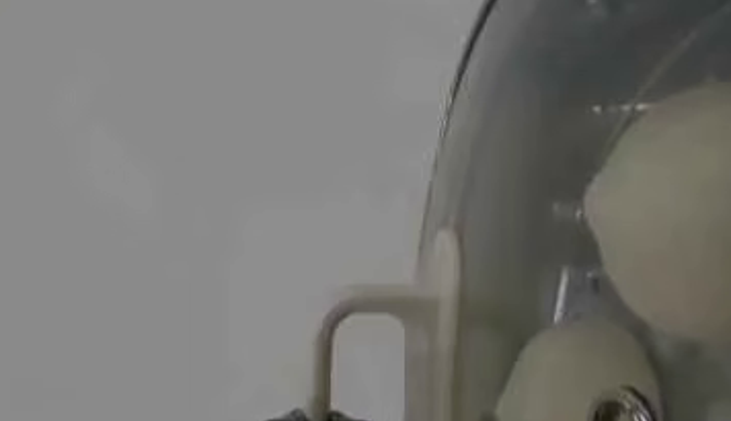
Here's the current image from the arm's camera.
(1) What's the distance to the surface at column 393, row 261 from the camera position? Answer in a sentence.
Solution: In this image, the depth of the surface at column 393, row 261 is roughly 56.2 cm.
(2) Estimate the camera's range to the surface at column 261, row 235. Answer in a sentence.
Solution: In this image, the depth of the surface at column 261, row 235 is roughly 54.0 cm.
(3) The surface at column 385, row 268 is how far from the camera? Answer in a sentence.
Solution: The surface at column 385, row 268 lies at roughly 56.0 cm from the camera.
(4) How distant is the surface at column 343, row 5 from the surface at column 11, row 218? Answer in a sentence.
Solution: Going straight from the surface at column 11, row 218 to the surface at column 343, row 5 covers 31.7 cm.
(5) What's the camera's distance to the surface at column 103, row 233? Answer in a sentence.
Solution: Along the camera's viewing axis, the surface at column 103, row 233 is 51.4 cm out.
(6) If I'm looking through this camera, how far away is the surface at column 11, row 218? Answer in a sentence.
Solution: The depth of the surface at column 11, row 218 is 50.0 cm.
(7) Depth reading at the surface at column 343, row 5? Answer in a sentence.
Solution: The range from the camera to the surface at column 343, row 5 is 56.5 cm.
